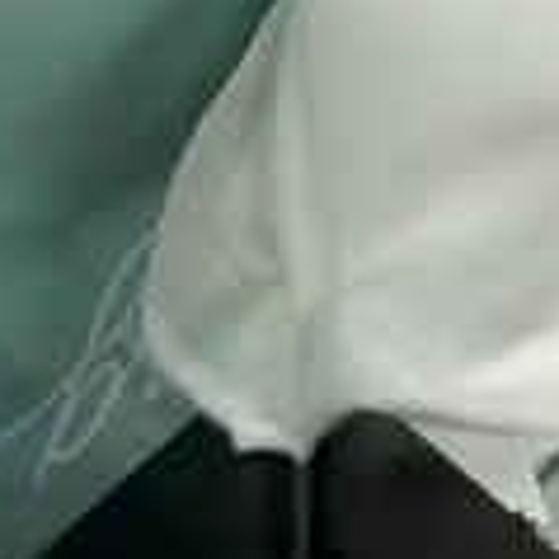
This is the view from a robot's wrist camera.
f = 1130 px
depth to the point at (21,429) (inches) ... 6.9
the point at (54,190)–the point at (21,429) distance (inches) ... 1.6
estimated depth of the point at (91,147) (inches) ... 6.2
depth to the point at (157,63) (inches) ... 6.3
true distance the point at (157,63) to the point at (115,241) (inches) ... 1.1
